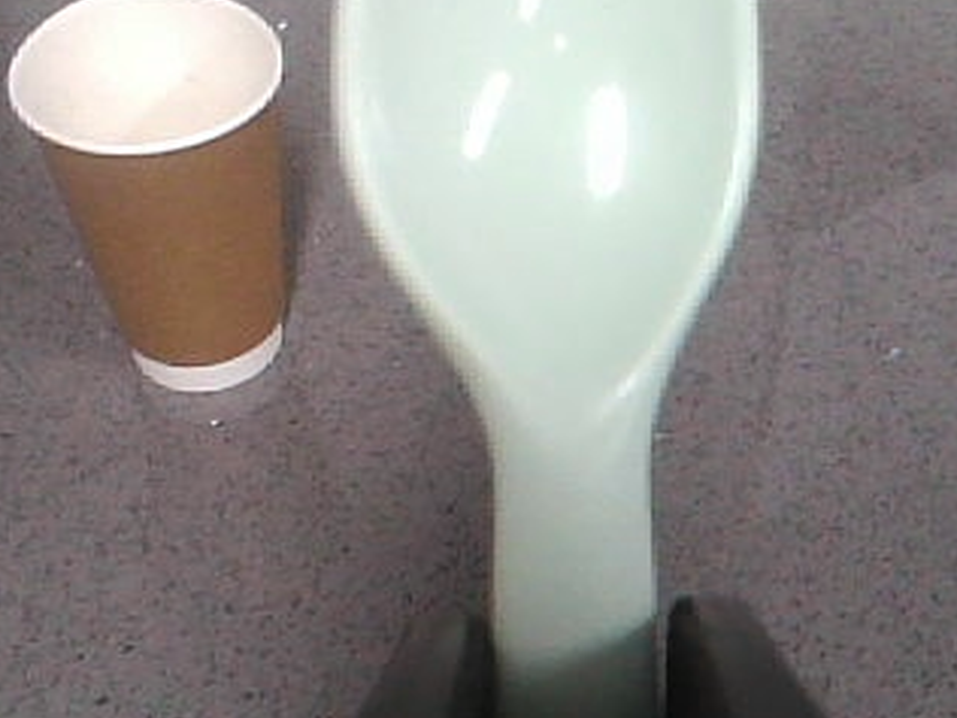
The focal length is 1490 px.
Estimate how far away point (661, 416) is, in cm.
56.4
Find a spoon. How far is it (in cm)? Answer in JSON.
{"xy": [546, 31], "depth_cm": 14.6}
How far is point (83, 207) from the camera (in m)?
0.49
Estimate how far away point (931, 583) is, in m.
0.51
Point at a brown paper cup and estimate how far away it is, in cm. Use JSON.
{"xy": [140, 86], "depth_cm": 53.5}
